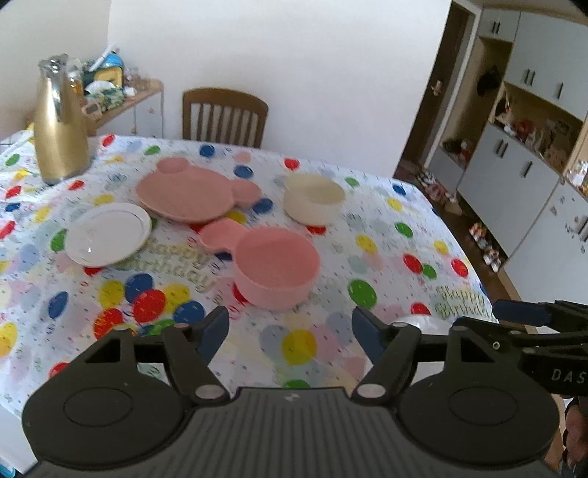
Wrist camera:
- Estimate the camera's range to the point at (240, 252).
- Roughly 345 mm from the viewpoint.
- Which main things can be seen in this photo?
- Table, plates, bowls, pitcher, chair, cabinets, black gripper
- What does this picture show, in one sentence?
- A black gripper reaches over a table with a colorful dotted cloth, set with dishes and a tall metallic pitcher, in a room with a chair and white cabinets.
